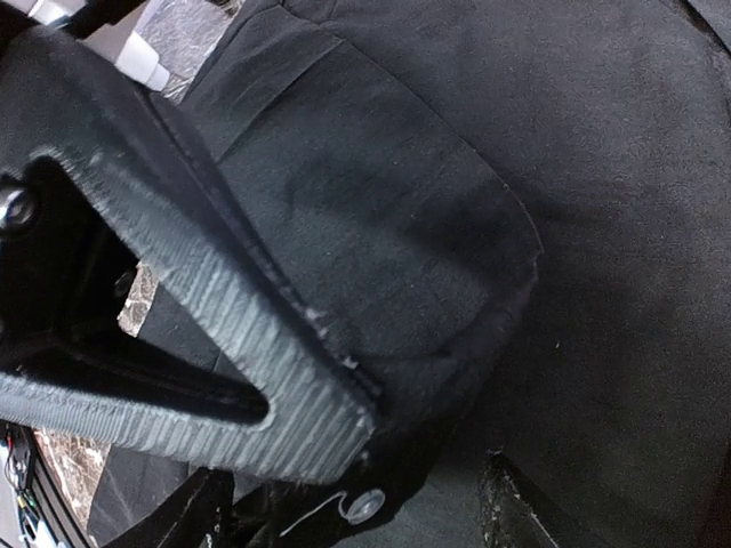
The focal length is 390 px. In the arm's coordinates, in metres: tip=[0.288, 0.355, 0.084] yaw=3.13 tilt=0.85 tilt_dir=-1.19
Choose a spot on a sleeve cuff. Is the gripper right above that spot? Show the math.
Sleeve cuff: pixel (457, 307)
Going straight down, the gripper lands at: (356, 473)
Offset right in the image ≈ 0.018 m
Offset up in the image ≈ 0.057 m
Image right, in the arm's axes = (cos(yaw), sin(yaw)) = (cos(3.13), sin(3.13)) = (-1.000, 0.012)
Image up, in the arm's axes = (-sin(yaw), cos(yaw)) = (-0.012, -1.000)
Move = offset right × image right + offset up × image up = 0.018 × (-1.000, 0.012) + 0.057 × (-0.012, -1.000) = (-0.019, -0.057) m
Target = tip + move = (0.288, 0.355) + (-0.019, -0.057) = (0.269, 0.298) m
Length of the move = √((-0.019)² + (-0.057)²) = 0.060 m
Lined up (within 0.02 m)? 0.060 ≥ 0.02, so no
